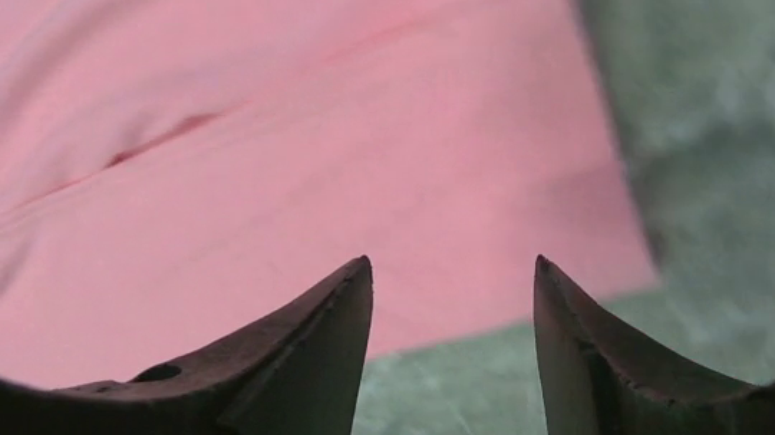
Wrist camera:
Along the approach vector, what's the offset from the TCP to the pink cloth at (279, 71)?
~4.0 inches.
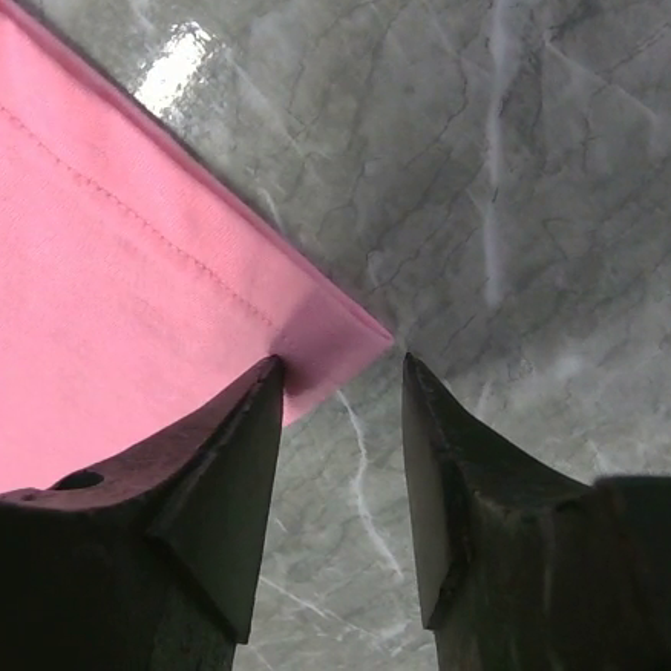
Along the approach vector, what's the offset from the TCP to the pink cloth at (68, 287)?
~0.5 inches.
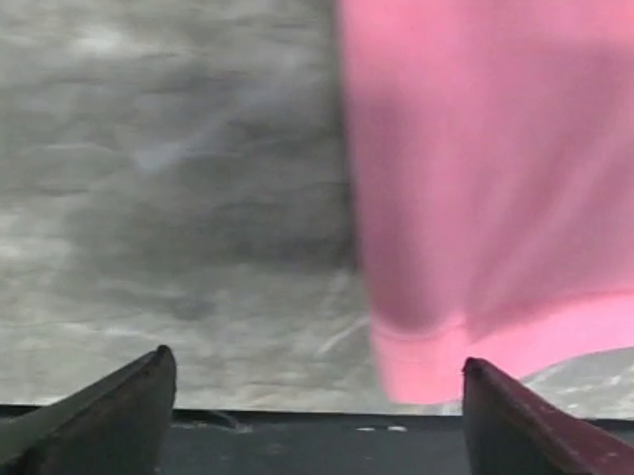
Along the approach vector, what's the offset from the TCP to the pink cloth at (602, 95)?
~1.2 inches.
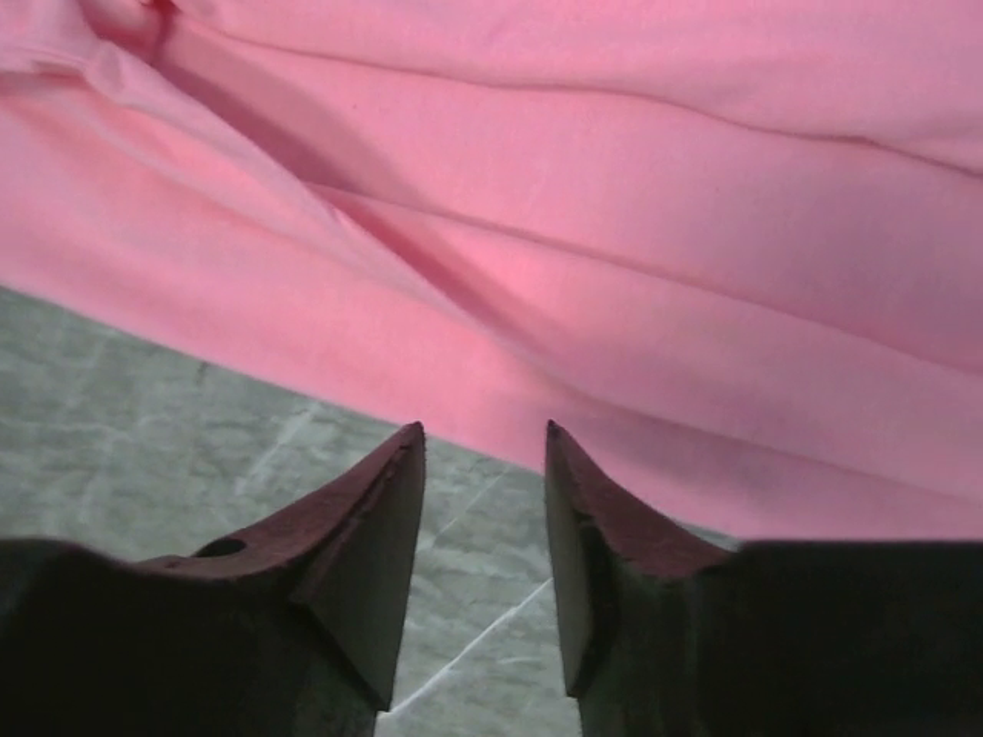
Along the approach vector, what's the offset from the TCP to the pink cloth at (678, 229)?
~2.2 inches.
